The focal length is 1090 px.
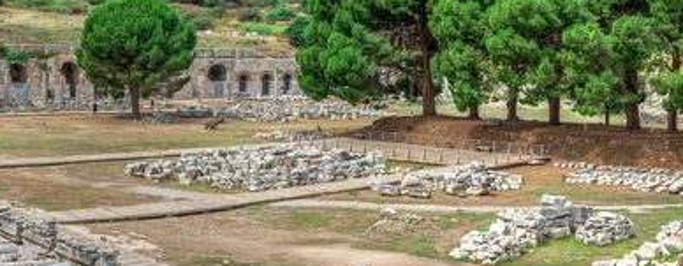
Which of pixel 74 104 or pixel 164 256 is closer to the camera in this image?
pixel 164 256

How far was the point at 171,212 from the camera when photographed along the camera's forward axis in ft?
105

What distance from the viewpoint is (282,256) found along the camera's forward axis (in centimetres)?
2577

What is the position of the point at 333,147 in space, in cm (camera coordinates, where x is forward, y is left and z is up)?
(4996, 31, -62)

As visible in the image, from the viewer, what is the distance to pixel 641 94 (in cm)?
4339

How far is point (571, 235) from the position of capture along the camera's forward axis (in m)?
26.8

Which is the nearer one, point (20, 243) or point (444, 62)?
point (20, 243)

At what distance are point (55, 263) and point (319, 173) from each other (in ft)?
57.0

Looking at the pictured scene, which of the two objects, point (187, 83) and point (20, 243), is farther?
point (187, 83)

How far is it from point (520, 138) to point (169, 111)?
31385mm

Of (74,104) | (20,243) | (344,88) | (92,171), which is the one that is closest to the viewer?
(20,243)

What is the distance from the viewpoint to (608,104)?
137 ft

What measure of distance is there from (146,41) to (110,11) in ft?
10.0

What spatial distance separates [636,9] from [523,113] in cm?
3146

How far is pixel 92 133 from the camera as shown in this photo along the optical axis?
60132 millimetres

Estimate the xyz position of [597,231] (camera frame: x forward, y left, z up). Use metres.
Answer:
(25.92, -6.16, -2.40)

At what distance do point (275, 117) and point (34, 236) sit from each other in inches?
1854

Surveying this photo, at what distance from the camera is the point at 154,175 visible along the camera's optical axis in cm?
4068

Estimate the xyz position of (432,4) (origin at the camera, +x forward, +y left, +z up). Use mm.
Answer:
(50184, -4187, 5946)

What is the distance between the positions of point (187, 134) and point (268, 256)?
3409 cm

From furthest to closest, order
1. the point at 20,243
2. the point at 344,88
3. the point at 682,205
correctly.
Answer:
the point at 344,88, the point at 682,205, the point at 20,243

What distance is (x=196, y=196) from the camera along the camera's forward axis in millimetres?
35481

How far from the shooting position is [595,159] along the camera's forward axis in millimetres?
43414
